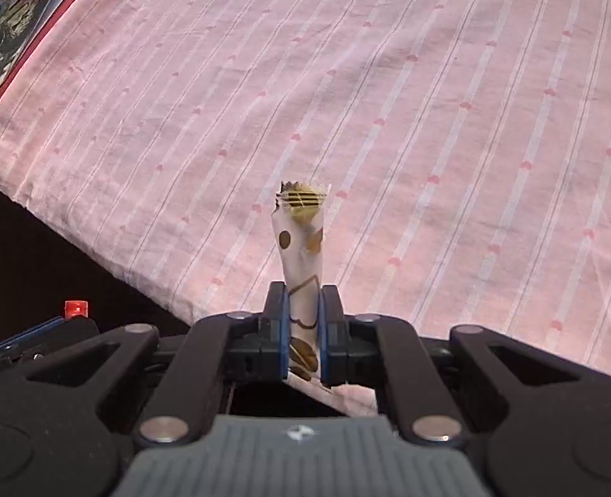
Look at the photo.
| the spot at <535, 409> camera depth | 6.0cm |
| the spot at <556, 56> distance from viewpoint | 23.5cm |
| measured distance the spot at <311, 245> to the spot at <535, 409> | 8.9cm |
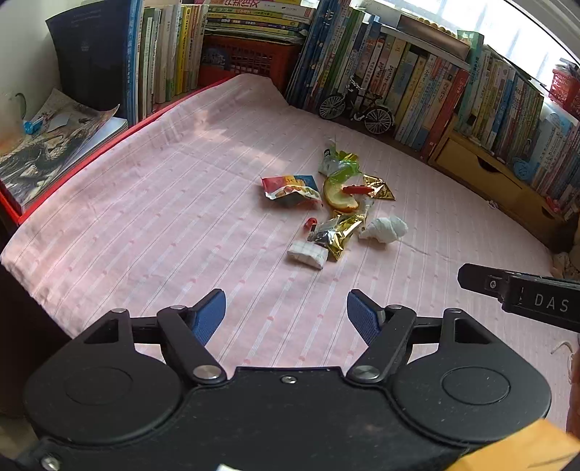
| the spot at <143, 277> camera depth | 25.2cm |
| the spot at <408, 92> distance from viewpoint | 50.7cm |
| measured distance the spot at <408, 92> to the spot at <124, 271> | 62.2cm |
